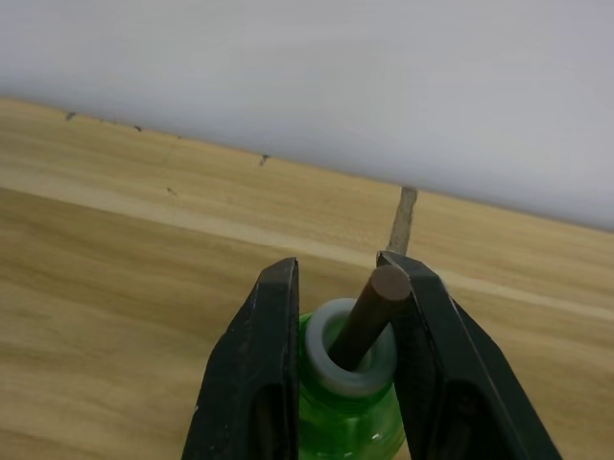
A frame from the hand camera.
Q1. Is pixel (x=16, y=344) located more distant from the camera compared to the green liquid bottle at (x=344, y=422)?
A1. yes

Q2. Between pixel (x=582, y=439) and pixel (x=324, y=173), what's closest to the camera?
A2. pixel (x=582, y=439)

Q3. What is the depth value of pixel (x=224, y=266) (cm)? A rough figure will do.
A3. 16 centimeters

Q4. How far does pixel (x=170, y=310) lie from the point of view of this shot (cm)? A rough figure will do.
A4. 14 centimeters

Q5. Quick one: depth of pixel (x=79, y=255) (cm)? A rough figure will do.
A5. 15 centimeters

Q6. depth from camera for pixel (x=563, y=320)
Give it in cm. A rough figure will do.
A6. 16 centimeters

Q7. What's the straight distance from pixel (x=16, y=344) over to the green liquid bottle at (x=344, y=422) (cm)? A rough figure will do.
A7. 11 centimeters

